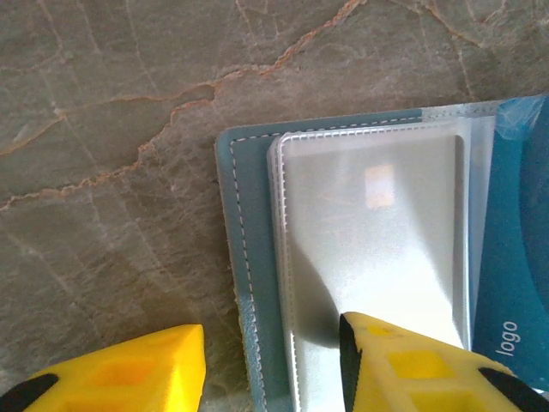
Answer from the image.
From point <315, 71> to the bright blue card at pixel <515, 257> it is 79 millimeters.
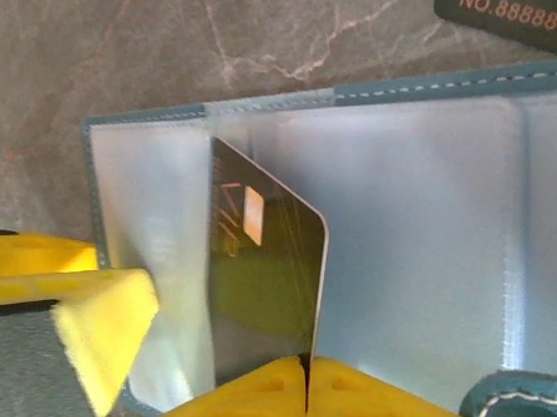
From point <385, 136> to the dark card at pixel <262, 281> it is 43 millimeters.
